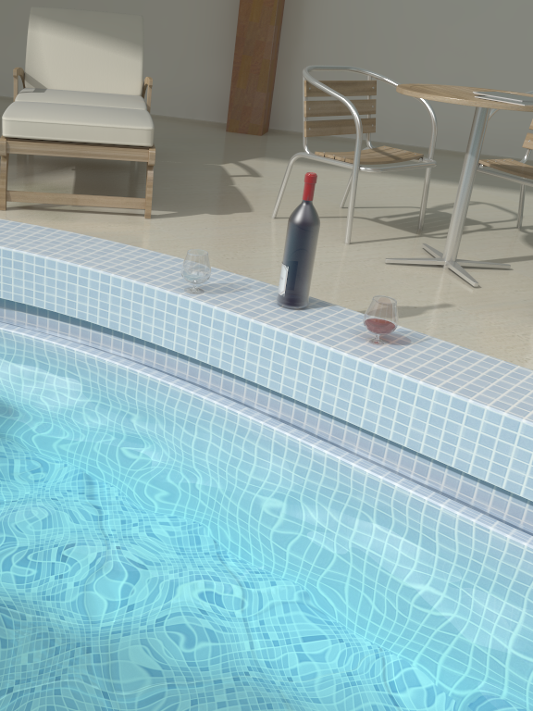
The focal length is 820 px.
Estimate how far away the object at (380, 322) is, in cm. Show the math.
Edges: (378, 295), (378, 343)
Real size ≈ 14.3 cm
Apparent size = 343 - 295 = 48 px
Distance = focal length * real size / apparent size = 820 * 14.3 / 48 = 244.3 cm
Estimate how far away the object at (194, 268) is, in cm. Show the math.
Edges: (199, 249), (194, 293)
Real size ≈ 14.9 cm
Apparent size = sqrt((199 - 194)^2 + (293 - 249)^2) = 44 px
Distance = focal length * real size / apparent size = 820 * 14.9 / 44 = 277.7 cm
